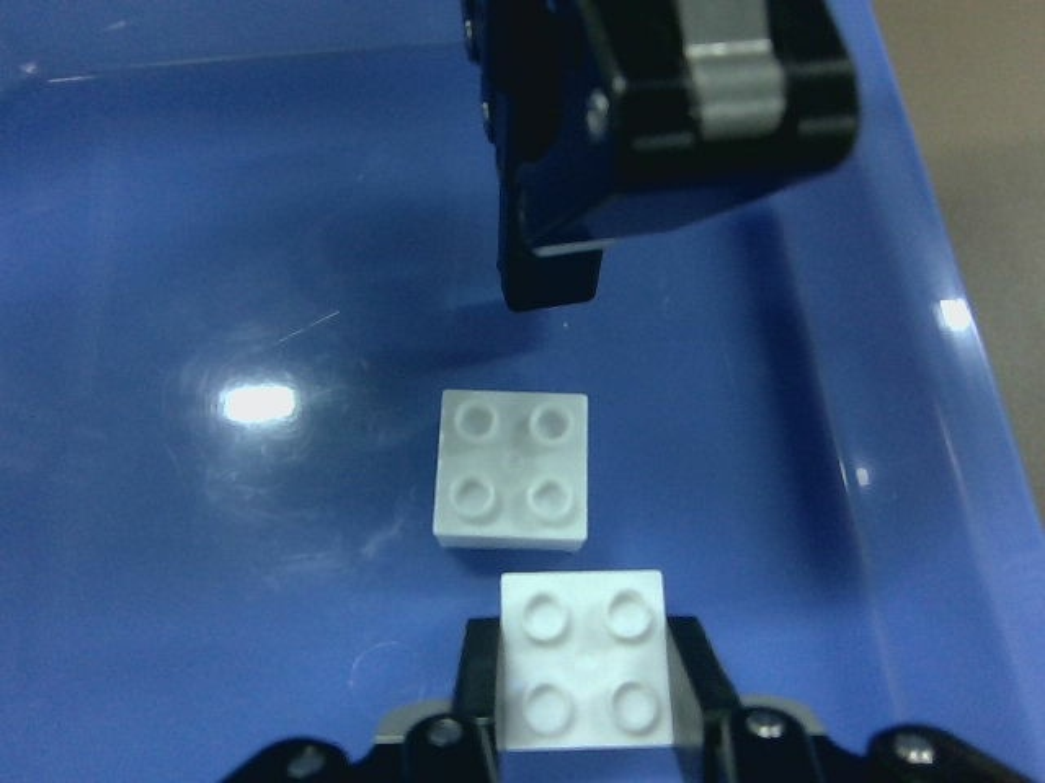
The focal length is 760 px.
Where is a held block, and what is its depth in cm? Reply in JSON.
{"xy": [585, 656], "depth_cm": 14.2}
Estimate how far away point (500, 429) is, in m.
0.167
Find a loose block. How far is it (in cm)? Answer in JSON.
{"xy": [511, 468], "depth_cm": 16.3}
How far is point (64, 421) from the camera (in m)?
0.185
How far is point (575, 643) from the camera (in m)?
0.143
